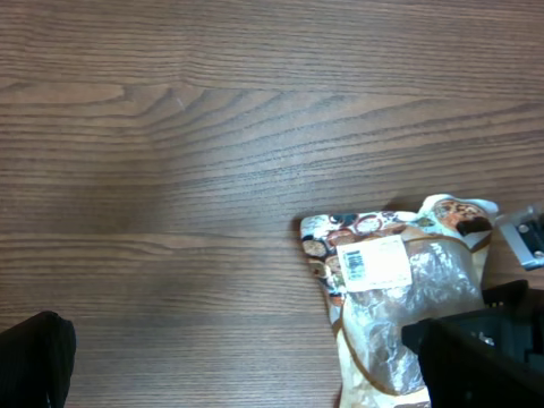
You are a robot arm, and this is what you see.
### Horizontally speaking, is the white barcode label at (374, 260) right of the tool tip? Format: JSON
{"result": true}

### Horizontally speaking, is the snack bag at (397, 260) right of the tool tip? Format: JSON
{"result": true}

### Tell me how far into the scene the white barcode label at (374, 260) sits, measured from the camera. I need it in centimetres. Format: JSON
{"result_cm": 29.4}

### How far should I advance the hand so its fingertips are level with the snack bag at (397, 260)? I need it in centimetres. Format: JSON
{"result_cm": 17.3}

